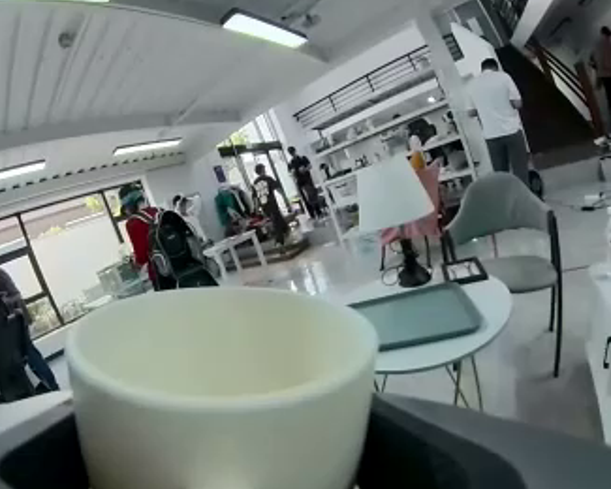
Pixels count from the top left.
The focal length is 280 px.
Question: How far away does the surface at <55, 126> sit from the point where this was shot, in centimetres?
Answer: Around 229.3 cm.

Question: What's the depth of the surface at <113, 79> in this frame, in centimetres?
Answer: Around 228.2 cm.

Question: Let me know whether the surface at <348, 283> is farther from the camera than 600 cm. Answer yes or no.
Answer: No.

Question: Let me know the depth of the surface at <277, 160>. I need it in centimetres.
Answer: Around 543.9 cm.

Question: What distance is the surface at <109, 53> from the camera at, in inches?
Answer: Around 74.7 in.

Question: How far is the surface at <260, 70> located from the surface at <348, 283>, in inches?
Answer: Around 122.3 in.

